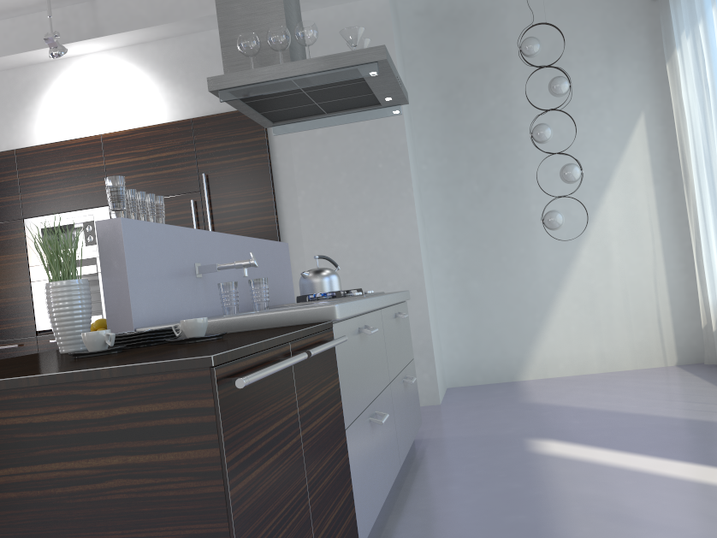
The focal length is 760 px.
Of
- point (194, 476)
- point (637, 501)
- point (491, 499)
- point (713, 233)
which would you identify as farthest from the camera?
point (713, 233)

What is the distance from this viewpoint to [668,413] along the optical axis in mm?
4490

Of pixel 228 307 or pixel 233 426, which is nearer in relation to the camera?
pixel 233 426

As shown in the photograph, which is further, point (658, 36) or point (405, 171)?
point (658, 36)

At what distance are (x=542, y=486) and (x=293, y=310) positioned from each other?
1.51m

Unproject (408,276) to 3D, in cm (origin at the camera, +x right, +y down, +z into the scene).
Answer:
(39, 6, 588)

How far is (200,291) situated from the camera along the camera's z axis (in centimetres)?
327

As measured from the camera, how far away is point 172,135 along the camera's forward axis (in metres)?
6.16

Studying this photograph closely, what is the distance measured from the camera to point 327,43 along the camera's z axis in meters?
6.00

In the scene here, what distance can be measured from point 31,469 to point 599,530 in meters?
1.97

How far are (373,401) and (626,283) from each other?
4026 mm

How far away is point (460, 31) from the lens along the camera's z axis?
6.68 m

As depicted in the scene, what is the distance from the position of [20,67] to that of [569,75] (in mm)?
4695

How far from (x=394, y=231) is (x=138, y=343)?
12.5 ft

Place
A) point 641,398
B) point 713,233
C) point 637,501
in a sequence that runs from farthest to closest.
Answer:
point 713,233
point 641,398
point 637,501

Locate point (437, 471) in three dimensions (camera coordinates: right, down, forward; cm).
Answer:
(39, 101, 378)

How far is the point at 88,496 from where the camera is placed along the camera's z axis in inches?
58.3

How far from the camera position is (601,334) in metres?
6.46

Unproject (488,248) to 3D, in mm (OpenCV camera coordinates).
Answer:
(1128, -179, 6625)

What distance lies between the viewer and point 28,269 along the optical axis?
20.9 ft

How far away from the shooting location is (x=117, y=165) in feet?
20.5

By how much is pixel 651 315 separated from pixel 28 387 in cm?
579

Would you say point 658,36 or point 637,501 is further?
point 658,36
